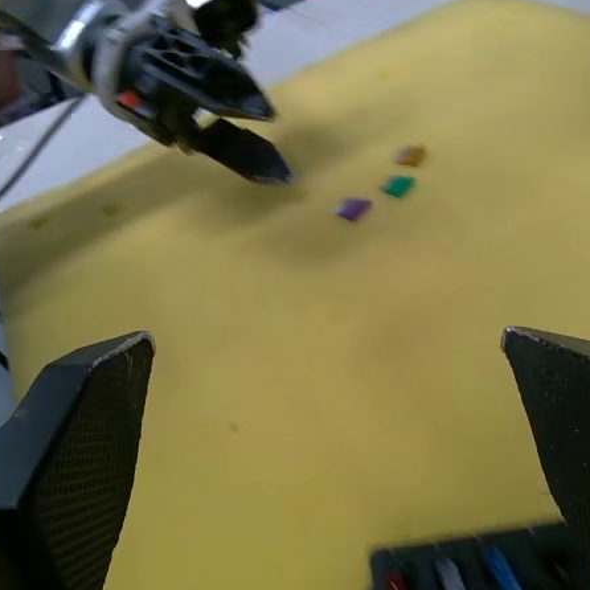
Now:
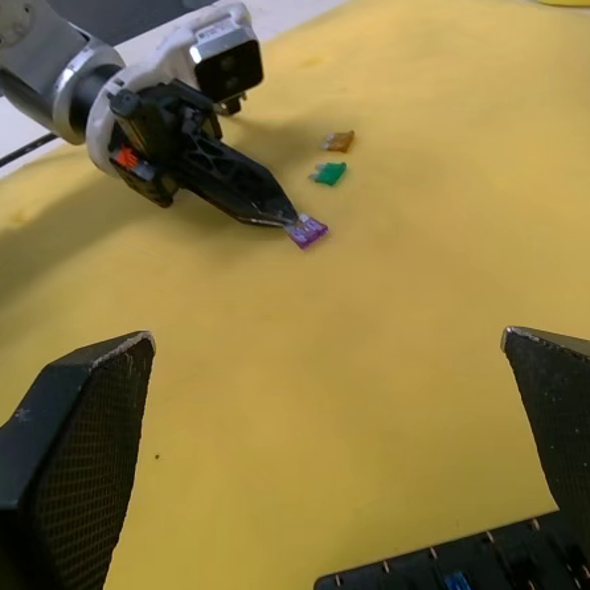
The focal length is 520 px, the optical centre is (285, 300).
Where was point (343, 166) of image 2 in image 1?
[411, 179]
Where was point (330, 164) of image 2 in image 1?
[398, 177]
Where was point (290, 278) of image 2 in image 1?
[355, 281]
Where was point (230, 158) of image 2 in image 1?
moved
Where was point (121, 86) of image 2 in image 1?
moved
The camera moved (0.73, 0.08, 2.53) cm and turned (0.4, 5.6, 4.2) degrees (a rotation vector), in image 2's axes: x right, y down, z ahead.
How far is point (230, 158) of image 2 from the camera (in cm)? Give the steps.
Same point in image 1: it moved, so can't triangulate
Estimated depth ≈ 29.2 cm
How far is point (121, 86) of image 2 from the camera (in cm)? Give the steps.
Same point in image 1: it moved, so can't triangulate
Estimated depth ≈ 27.5 cm
